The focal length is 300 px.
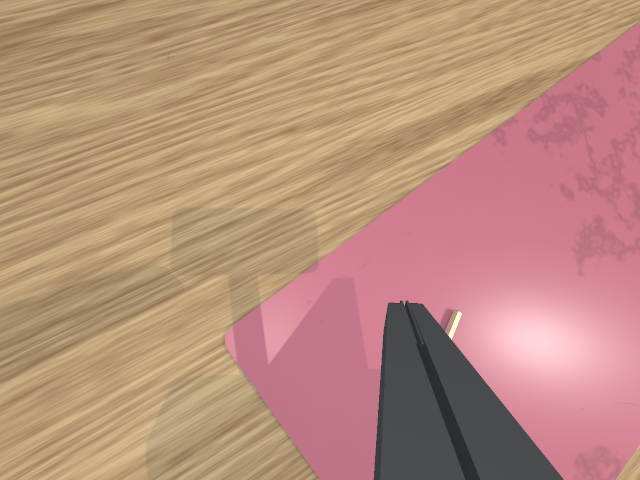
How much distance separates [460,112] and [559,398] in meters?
0.206

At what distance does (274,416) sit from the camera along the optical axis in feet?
0.544

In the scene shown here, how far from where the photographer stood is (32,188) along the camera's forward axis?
16.4 cm

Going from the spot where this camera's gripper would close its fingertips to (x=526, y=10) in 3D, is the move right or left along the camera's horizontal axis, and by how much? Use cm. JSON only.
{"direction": "right", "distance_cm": 14.5}

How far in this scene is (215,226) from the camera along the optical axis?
17.8 cm

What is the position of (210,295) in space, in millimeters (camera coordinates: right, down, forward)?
(-62, 31, 171)

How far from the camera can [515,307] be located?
203 millimetres

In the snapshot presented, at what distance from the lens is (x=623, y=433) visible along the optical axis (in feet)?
0.660

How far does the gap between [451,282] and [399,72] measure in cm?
15.4

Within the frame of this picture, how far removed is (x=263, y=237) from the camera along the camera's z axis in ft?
0.598

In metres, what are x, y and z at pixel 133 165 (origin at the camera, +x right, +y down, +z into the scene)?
(-0.108, -0.043, 0.176)

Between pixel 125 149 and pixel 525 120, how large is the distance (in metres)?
0.279

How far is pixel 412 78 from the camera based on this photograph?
0.731ft

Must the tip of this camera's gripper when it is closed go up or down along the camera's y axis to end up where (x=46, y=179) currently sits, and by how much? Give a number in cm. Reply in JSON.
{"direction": "up", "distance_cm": 5.9}

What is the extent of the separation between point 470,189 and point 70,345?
0.255 m

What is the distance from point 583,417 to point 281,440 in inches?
7.69

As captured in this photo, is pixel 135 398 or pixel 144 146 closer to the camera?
pixel 135 398

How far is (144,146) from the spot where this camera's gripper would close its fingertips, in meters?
0.171

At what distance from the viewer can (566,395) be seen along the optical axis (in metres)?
0.198

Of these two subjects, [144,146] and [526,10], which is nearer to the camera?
[144,146]

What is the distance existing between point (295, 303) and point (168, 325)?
69mm

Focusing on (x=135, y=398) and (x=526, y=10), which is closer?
(x=135, y=398)

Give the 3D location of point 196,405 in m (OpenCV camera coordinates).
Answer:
(-0.065, 0.087, 0.160)

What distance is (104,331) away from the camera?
15.8 cm

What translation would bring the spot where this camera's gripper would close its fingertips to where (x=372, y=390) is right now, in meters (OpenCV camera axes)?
(0.002, 0.061, 0.069)
